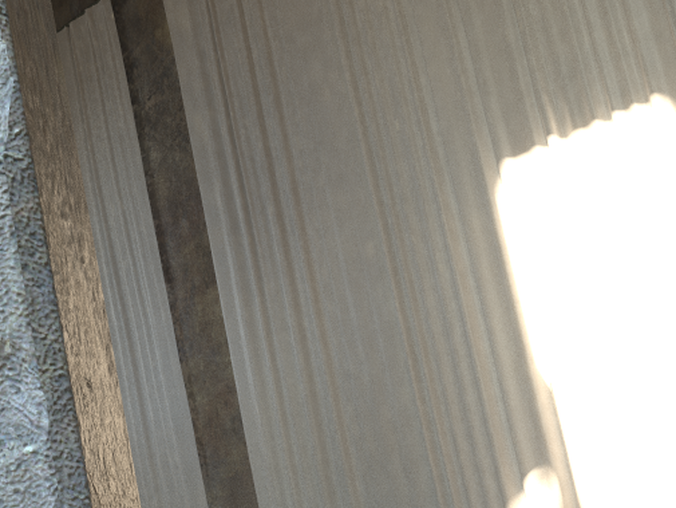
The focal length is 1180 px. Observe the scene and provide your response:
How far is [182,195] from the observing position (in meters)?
14.6

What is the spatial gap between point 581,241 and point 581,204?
357 millimetres

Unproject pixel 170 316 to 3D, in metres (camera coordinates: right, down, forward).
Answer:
(-2.07, 0.78, 14.46)

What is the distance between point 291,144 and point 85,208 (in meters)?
12.0

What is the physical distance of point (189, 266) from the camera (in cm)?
1445

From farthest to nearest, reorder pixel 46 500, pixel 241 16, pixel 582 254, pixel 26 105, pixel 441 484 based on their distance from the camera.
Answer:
pixel 241 16 > pixel 441 484 > pixel 582 254 > pixel 26 105 > pixel 46 500

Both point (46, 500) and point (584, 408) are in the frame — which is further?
point (584, 408)

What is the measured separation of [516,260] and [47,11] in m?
10.1

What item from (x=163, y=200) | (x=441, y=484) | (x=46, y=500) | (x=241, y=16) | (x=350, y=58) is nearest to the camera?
(x=46, y=500)

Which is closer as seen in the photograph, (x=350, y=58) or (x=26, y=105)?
(x=26, y=105)

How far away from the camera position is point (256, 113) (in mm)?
13414

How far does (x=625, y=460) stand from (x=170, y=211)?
6809 millimetres

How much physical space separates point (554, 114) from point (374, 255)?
8.09ft

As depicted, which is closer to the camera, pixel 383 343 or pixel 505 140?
pixel 505 140

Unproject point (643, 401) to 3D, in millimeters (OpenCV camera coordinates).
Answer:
(2630, 1274, 10158)

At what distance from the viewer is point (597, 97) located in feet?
34.8

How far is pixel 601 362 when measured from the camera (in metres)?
10.5

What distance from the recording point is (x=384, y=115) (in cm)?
1216

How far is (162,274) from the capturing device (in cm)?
1457

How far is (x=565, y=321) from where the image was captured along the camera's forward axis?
1072 centimetres

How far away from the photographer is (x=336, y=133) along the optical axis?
12639 mm

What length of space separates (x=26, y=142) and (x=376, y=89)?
37.6 ft

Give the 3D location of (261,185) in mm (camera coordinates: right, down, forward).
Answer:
(-872, -772, 13458)
